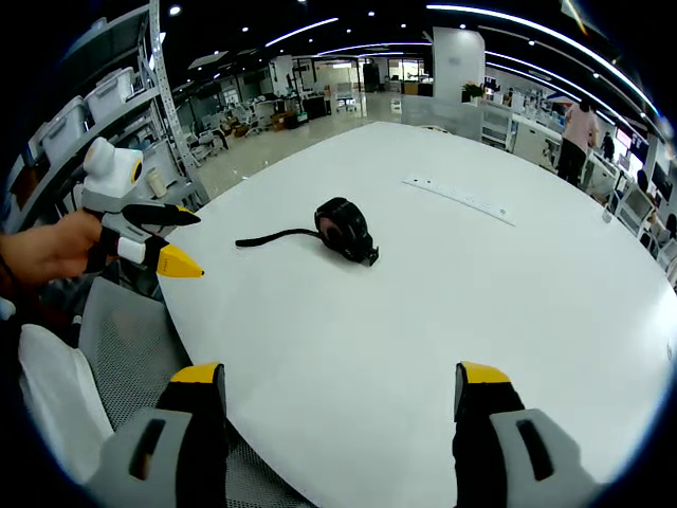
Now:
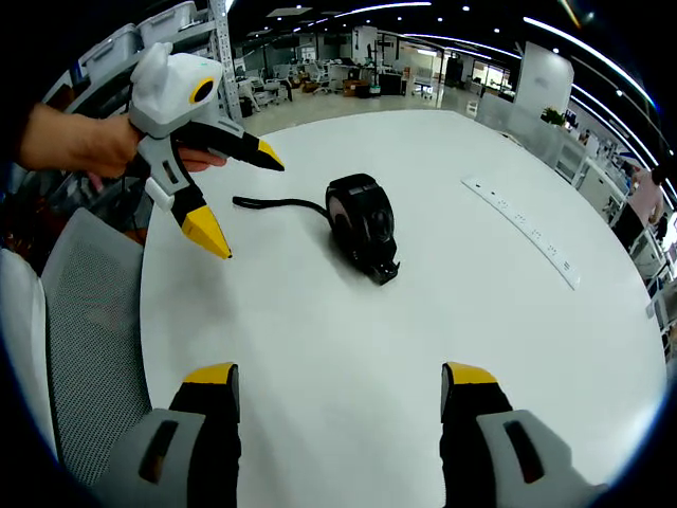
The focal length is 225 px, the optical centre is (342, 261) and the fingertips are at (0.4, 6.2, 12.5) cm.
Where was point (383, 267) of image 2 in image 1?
[368, 253]
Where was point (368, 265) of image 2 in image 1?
[359, 255]
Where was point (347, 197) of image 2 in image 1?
[333, 215]
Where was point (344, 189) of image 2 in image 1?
[329, 211]
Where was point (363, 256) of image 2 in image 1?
[354, 250]
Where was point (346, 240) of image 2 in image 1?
[339, 245]
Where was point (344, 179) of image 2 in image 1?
[326, 204]
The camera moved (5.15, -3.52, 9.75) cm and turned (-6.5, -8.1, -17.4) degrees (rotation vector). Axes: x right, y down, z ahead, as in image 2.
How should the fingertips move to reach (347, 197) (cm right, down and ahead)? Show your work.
Match in image 1: (333, 215)
Lens distortion: small
With the camera's turn undone = (333, 215) rotated by (6.5, 8.1, 17.4) degrees = (383, 192)
Parallax in x = 383 − 347 = 36 px
Pixels from centre = 383 − 342 = 41 px
Depth = (focal length × move right − pixels from centre × move ahead) / parallax = (225 × 5.15 − 41 × 9.75) / 36 = (1158.75 − 399.75) / 36 = 759 / 36 = 21.1 cm
Right of the camera ≈ 0.5 cm
Down from the camera ≈ -6.2 cm
From the fingertips = (right, down, depth) − fingertips = (0.5, -6.2, 21.1) − (0.4, 6.2, 12.5) = (0.1, -12.4, 8.6) cm
Between the fingers? no
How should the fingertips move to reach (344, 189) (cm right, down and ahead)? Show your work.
Match in image 1: (329, 211)
Lens distortion: small
With the camera's turn undone = (329, 211) rotated by (6.5, 8.1, 17.4) degrees = (381, 187)
Parallax in x = 381 − 344 = 37 px
Pixels from centre = 381 − 342 = 39 px
Depth = (focal length × move right − pixels from centre × move ahead) / parallax = (225 × 5.15 − 39 × 9.75) / 37 = (1158.75 − 380.25) / 37 = 778.5 / 37 = 21.0 cm
Right of the camera ≈ 0.2 cm
Down from the camera ≈ -7.0 cm
From the fingertips = (right, down, depth) − fingertips = (0.2, -7.0, 21.0) − (0.4, 6.2, 12.5) = (-0.2, -13.2, 8.5) cm
Between the fingers? no
